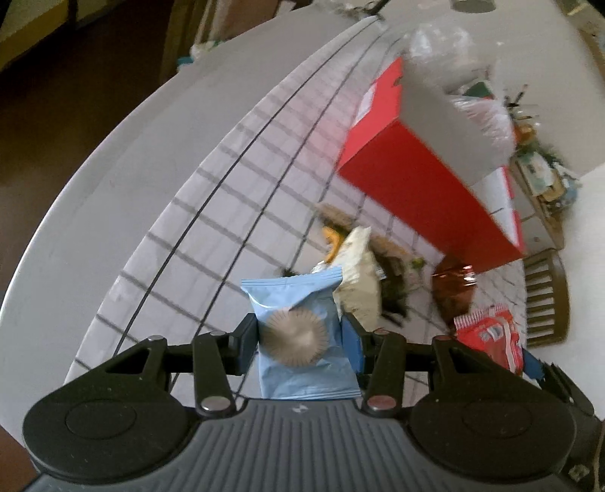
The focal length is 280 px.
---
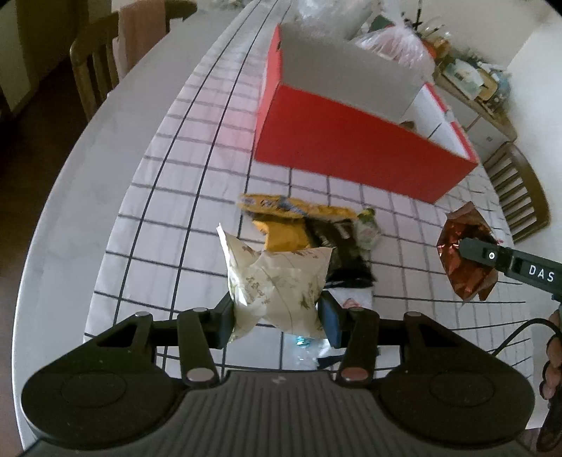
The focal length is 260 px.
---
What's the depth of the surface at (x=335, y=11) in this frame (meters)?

0.471 metres

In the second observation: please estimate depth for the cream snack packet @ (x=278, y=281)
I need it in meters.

0.131 metres

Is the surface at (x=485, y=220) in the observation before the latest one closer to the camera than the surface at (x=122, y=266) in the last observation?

No

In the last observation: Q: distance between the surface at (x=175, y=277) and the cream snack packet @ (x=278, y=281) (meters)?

0.120 metres

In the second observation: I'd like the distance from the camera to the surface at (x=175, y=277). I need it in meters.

0.212 metres

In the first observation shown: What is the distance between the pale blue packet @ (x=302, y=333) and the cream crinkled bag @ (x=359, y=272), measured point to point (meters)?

0.082 metres

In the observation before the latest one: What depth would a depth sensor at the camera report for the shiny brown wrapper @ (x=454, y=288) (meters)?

0.305 metres

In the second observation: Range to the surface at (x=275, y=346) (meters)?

0.208 metres

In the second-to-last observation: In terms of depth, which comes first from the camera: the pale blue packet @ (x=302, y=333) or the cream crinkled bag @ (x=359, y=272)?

The pale blue packet

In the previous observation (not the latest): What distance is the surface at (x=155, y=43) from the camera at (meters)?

1.202 metres

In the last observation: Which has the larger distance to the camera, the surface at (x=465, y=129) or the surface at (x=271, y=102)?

The surface at (x=465, y=129)

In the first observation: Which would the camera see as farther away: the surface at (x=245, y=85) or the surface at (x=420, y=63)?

The surface at (x=420, y=63)

